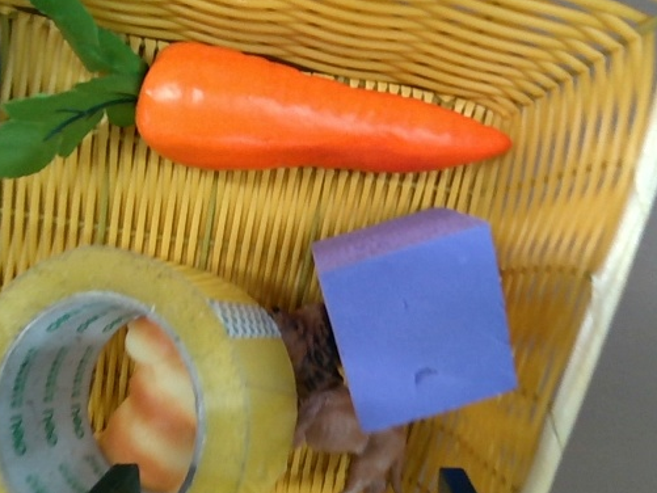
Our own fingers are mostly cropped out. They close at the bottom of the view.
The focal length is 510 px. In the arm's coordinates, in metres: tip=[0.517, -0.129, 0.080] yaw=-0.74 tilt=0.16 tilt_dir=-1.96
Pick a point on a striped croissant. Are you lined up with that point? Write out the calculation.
Striped croissant: pixel (154, 409)
Where the gripper would land: (293, 446)
Gap right in the image ≈ -0.057 m
Gap up in the image ≈ 0.001 m
Image right, in the arm's axes = (cos(yaw), sin(yaw)) = (cos(-0.74), sin(-0.74)) = (0.738, -0.674)
Image up, in the arm's axes = (-sin(yaw), cos(yaw)) = (0.674, 0.738)
Move = gap right · image right + gap up · image up = -0.057 · (0.738, -0.674) + 0.001 · (0.674, 0.738) = (-0.041, 0.039) m
Goal = tip + move = (0.517, -0.129) + (-0.041, 0.039) = (0.476, -0.090) m
Length of the move = √((-0.041)² + 0.039²) = 0.057 m
Lined up (within 0.02 m)? 0.057 ≥ 0.02, so no
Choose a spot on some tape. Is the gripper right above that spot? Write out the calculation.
Tape: pixel (126, 409)
Where the gripper would land: (293, 446)
Gap right in the image ≈ -0.071 m
Gap up in the image ≈ -0.002 m
Image right, in the arm's axes = (cos(yaw), sin(yaw)) = (cos(-0.74), sin(-0.74)) = (0.738, -0.674)
Image up, in the arm's axes = (-sin(yaw), cos(yaw)) = (0.674, 0.738)
Move = gap right · image right + gap up · image up = -0.071 · (0.738, -0.674) + (-0.002) · (0.674, 0.738) = (-0.054, 0.046) m
Goal = tip + move = (0.517, -0.129) + (-0.054, 0.046) = (0.463, -0.083) m
Length of the move = √((-0.054)² + 0.046²) = 0.071 m
Lined up (within 0.02 m)? 0.071 ≥ 0.02, so no
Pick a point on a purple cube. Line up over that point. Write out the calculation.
Purple cube: pixel (416, 319)
Where the gripper would land: (293, 446)
Gap right in the image ≈ 0.043 m
Gap up in the image ≈ 0.046 m
Image right, in the arm's axes = (cos(yaw), sin(yaw)) = (cos(-0.74), sin(-0.74)) = (0.738, -0.674)
Image up, in the arm's axes = (-sin(yaw), cos(yaw)) = (0.674, 0.738)
Move = gap right · image right + gap up · image up = 0.043 · (0.738, -0.674) + 0.046 · (0.674, 0.738) = (0.063, 0.005) m
Goal = tip + move = (0.517, -0.129) + (0.063, 0.005) = (0.580, -0.124) m
Length of the move = √(0.063² + 0.005²) = 0.063 m
Lined up before the move (within 0.02 m)? 0.063 ≥ 0.02, so no
